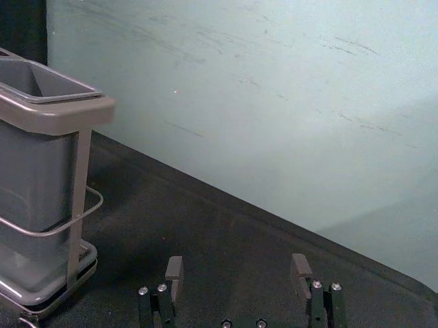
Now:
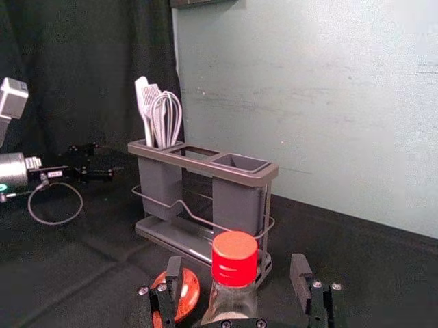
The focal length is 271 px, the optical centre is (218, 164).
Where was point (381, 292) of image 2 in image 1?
[245, 311]
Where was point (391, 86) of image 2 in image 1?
[305, 55]
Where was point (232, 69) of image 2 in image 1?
out of view
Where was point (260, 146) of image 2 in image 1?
[148, 91]
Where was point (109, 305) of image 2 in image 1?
out of view
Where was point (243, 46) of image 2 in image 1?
out of view
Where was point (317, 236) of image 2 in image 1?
[183, 221]
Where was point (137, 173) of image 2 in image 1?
out of view
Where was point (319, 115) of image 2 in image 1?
[224, 68]
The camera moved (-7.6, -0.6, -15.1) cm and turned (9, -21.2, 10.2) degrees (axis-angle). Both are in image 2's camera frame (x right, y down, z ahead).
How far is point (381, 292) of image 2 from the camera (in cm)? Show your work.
In image 1: (245, 311)
Lens distortion: small
Corrected for the turn = (245, 311) rotated by (-9, 21.2, -10.2) degrees = (405, 380)
Shift in y = 380 - 292 = 88 px
Pixels from centre = 380 - 164 = 216 px
Depth = (focal length * move down - pixels from centre * move ahead) / shift = (271 * (-0.6) - 216 * (-15.1)) / 88 = (-162.6 - (-3261.6)) / 88 = 3099 / 88 = 35.2 cm
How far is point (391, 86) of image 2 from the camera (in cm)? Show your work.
In image 1: (305, 55)
Lens distortion: small
Corrected for the turn = (305, 55) rotated by (-9, 21.2, -10.2) degrees = (405, 61)
Shift in y = 61 - 86 = -25 px
Pixels from centre = 61 - 164 = -103 px
Depth = (focal length * move down - pixels from centre * move ahead) / shift = (271 * (-0.6) - (-103) * (-15.1)) / (-25) = (-162.6 - 1555.3) / (-25) = -1717.9 / (-25) = 68.7 cm
